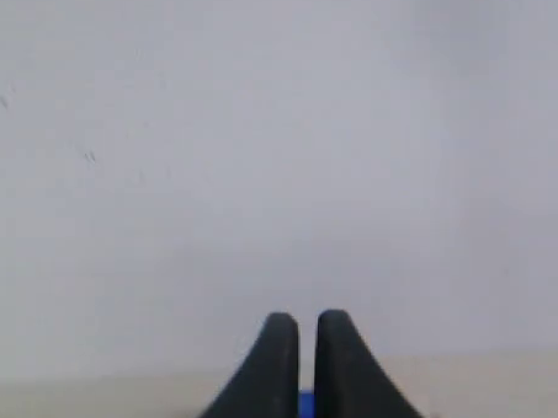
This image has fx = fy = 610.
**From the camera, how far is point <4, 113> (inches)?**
30.3 in from the camera.

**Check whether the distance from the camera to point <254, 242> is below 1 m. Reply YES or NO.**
YES.

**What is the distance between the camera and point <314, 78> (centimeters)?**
66.3 cm or so.

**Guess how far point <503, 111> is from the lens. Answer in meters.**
Estimated at 0.629 m.

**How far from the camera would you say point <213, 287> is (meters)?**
Roughly 0.797 m from the viewpoint.

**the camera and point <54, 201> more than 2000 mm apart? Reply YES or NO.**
NO.

